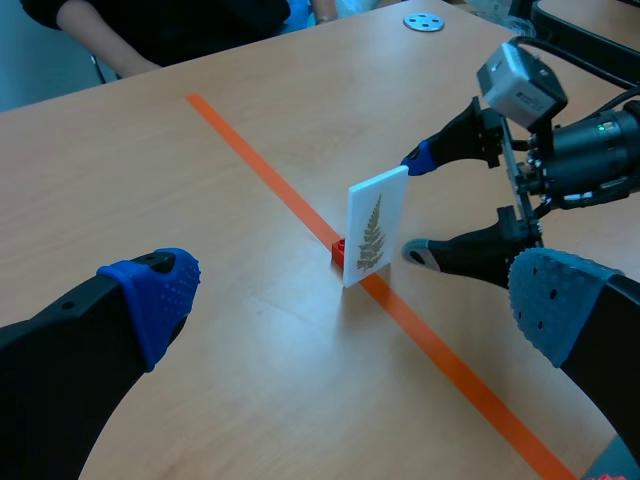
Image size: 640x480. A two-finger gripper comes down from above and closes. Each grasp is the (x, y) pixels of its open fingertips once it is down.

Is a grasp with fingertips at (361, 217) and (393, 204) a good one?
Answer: No

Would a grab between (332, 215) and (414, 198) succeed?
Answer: Yes

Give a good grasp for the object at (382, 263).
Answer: [[338, 223], [410, 194]]

